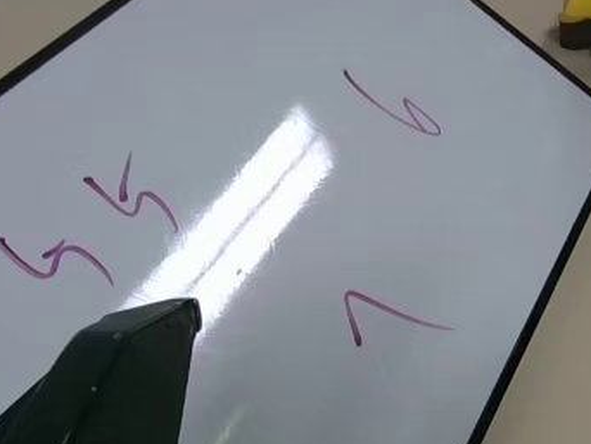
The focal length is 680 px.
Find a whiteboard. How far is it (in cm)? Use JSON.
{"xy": [296, 135], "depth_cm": 24.6}
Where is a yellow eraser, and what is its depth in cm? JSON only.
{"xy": [584, 6], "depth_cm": 38.3}
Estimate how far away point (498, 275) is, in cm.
25.4
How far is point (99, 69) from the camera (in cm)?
22.5
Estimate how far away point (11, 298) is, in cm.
18.8
